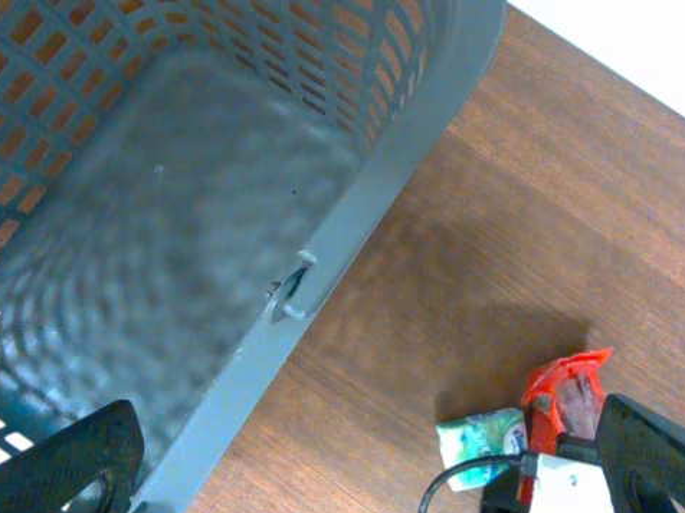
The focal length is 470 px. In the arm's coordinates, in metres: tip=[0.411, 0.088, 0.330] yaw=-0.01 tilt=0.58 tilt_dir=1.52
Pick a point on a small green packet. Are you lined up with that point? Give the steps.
Small green packet: at (478, 436)
Going straight down, the gripper lands at: (359, 342)
Gap right in the image ~ 0.104 m
Gap up in the image ~ -0.078 m
Image right, in the arm's axes = (cos(yaw), sin(yaw)) = (cos(-0.01), sin(-0.01)) = (1.000, -0.010)
Image up, in the arm's axes = (-sin(yaw), cos(yaw)) = (0.010, 1.000)
Move = gap right * image right + gap up * image up = 0.104 * (1.000, -0.010) + (-0.078) * (0.010, 1.000) = (0.103, -0.079) m
New position = tip + move = (0.411, 0.088) + (0.103, -0.079) = (0.514, 0.009) m
Distance to move = sqrt(0.103**2 + (-0.079)**2) = 0.130 m
Lined up (within 0.02 m)? 0.130 >= 0.02, so no
